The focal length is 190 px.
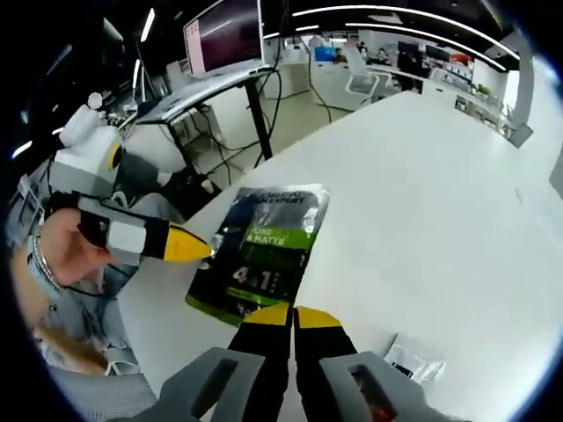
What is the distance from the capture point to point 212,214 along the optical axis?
0.710ft

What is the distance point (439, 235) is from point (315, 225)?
0.137m

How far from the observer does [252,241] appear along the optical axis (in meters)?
0.173

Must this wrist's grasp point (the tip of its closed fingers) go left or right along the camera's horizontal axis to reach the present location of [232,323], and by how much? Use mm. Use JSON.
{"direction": "left", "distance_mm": 62}

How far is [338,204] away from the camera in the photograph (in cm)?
19.9

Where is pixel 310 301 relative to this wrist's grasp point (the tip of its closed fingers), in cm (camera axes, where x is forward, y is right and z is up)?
(1.1, 0.3, -1.0)

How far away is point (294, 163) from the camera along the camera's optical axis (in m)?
0.258

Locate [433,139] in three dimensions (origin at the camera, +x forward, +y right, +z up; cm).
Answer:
(28.2, 29.4, 17.0)

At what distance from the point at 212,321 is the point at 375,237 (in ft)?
0.555

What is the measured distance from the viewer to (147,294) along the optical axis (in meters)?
0.155

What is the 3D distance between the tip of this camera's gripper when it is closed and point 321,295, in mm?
18

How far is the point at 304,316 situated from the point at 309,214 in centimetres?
10.3

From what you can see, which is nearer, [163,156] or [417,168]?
[417,168]

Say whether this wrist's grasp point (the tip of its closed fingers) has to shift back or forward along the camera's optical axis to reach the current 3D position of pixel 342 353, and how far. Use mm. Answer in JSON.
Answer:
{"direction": "back", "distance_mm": 70}

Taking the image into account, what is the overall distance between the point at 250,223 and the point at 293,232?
0.050m

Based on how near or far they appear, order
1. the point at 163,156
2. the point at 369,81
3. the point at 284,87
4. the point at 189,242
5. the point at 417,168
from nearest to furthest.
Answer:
1. the point at 189,242
2. the point at 417,168
3. the point at 163,156
4. the point at 369,81
5. the point at 284,87

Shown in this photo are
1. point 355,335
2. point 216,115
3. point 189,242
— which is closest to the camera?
point 355,335

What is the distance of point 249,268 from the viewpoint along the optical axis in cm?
15.6

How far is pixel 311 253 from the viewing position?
166 mm

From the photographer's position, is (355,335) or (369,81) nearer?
(355,335)

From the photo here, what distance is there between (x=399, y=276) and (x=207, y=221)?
8.52 inches

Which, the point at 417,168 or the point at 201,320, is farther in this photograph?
the point at 417,168

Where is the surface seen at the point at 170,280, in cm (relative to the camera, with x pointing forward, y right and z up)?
(16.6, -13.7, -6.7)

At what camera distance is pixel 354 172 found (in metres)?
0.230

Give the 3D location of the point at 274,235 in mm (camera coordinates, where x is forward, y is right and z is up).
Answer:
(170, -17, -14)

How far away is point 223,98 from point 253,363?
172.3cm

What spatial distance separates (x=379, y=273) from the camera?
0.143 meters
